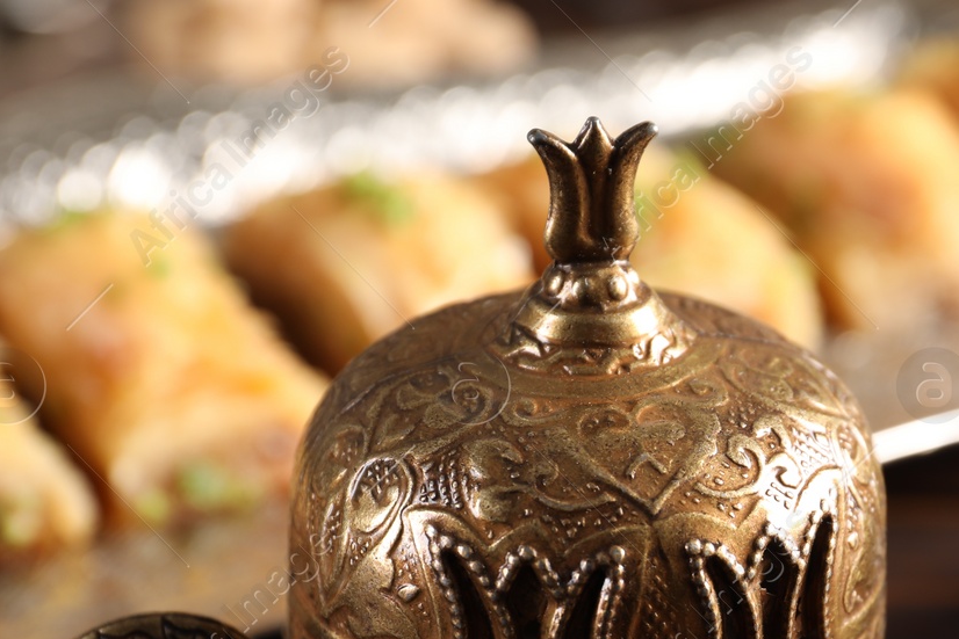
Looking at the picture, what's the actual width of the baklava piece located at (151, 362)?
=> 1.3 inches
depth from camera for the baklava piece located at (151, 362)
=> 15.1 inches
